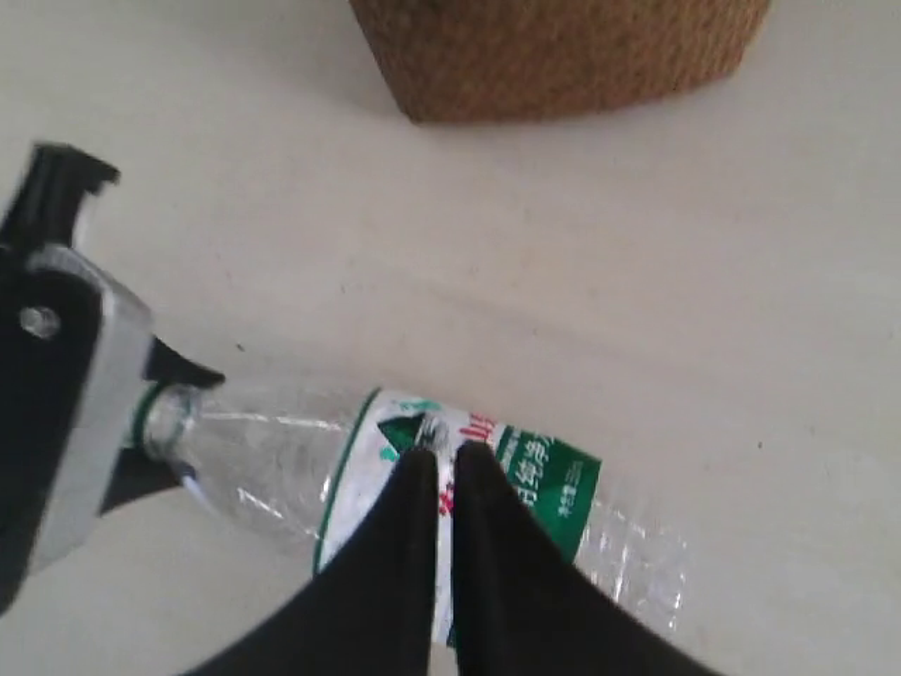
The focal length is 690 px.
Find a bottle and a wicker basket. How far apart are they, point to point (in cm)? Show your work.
Bottle: at (292, 461), depth ≈ 26.8 cm
Wicker basket: at (458, 59), depth ≈ 28.6 cm
Gap in the image plane ≈ 17.3 cm
Depth gap = 28.6 - 26.8 = 1.8 cm
Distance = √(gap in the image plane² + depth gap²) = √(17.3² + 1.8²) = 17.4 cm
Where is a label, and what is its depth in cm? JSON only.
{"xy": [552, 475], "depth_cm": 25.2}
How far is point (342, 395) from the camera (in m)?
0.31
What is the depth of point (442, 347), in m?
0.32
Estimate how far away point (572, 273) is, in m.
0.32
